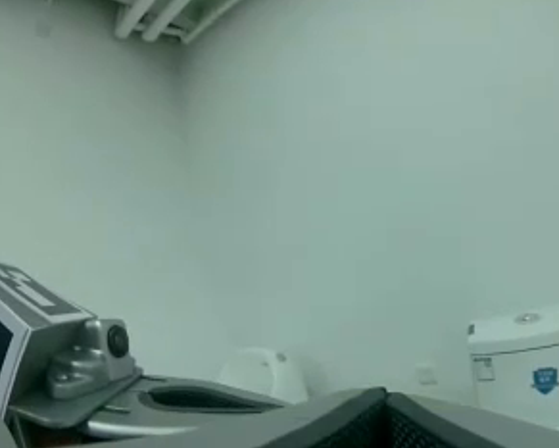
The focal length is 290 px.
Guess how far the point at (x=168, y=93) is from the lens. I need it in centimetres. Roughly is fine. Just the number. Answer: 193
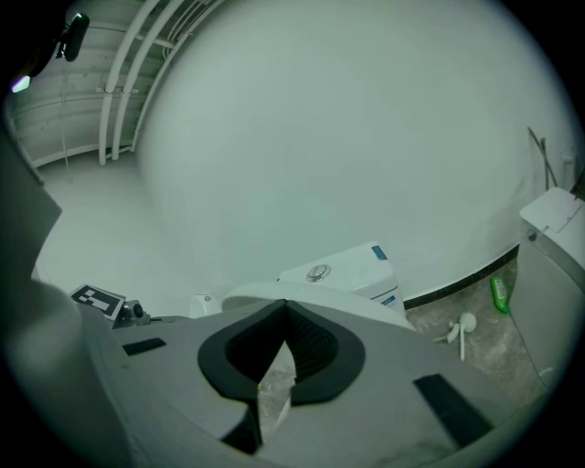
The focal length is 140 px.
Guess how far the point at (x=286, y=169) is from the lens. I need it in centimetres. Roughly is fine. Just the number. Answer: 58
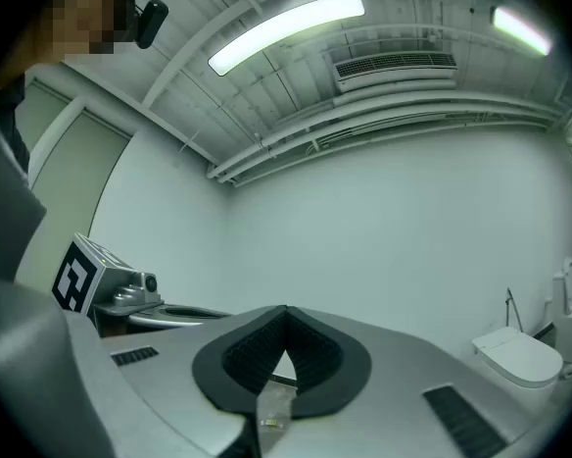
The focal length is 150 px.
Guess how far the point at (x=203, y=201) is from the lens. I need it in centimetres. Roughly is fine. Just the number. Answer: 178
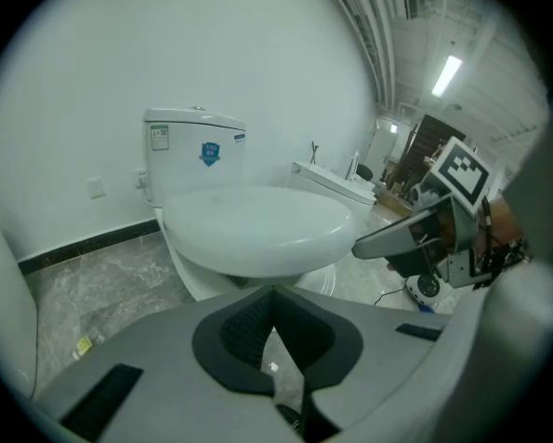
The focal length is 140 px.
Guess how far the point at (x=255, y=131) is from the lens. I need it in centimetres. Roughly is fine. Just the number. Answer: 91
